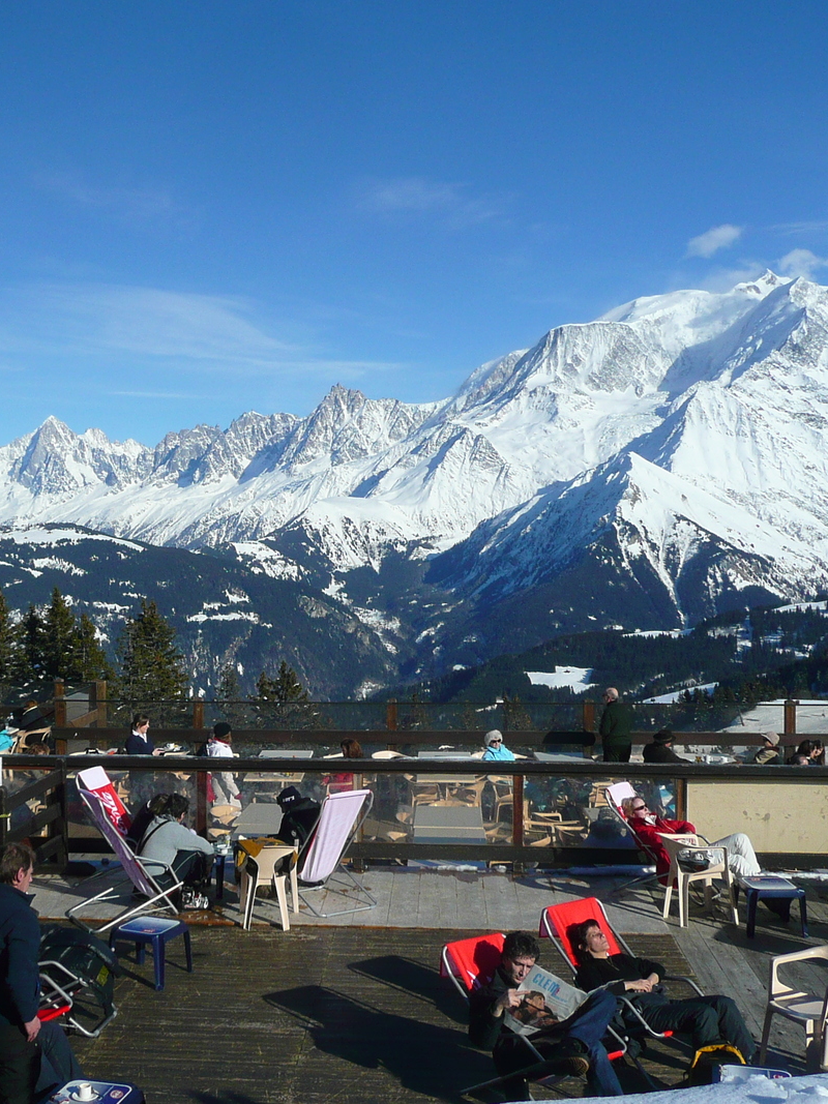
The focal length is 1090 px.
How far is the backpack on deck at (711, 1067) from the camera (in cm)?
546.5
